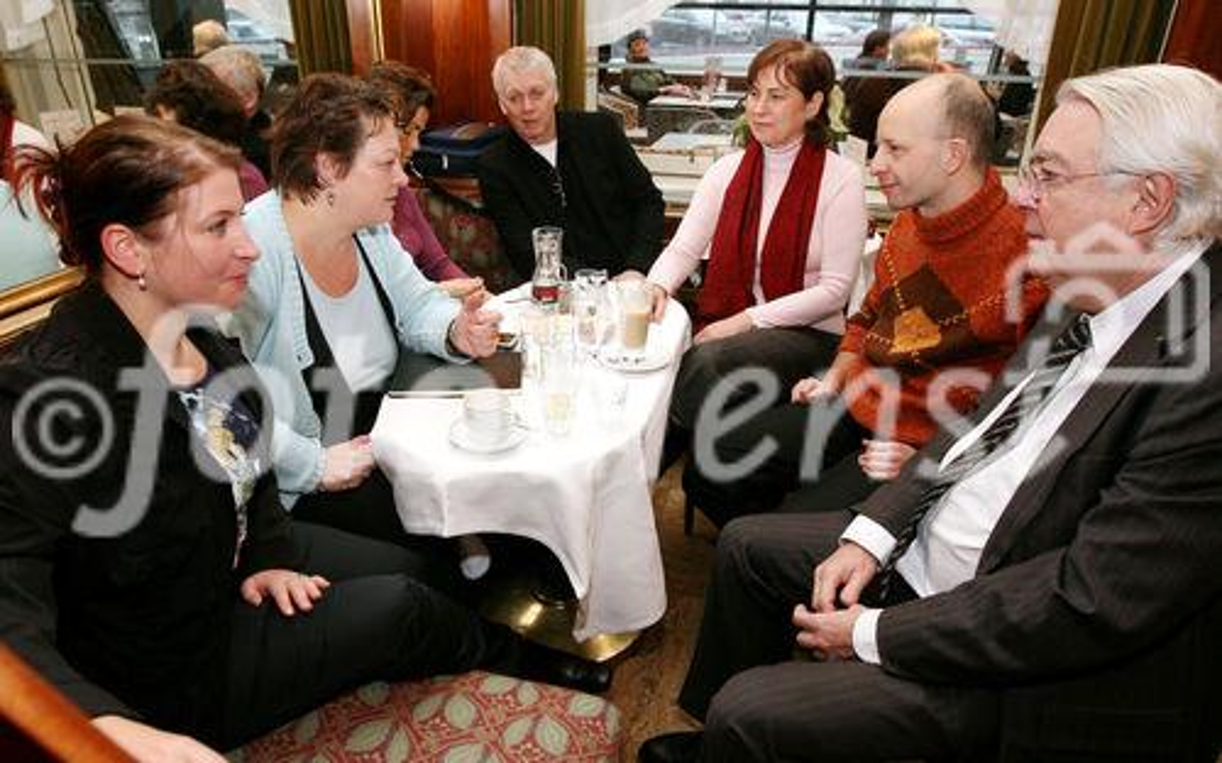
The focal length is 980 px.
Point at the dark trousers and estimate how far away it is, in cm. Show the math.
Pixel: (350, 634)
Opposite edges: (228, 671), (507, 629)
Size in the image = √((507 − 228)² + (671 − 629)²) = 282 px
Actual size ≈ 39.9 cm
Distance = focal length × actual size ÷ size in the image = 980 × 39.9 ÷ 282 = 138.7 cm
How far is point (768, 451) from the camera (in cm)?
201.2
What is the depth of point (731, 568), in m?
1.640
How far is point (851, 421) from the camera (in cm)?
200.4
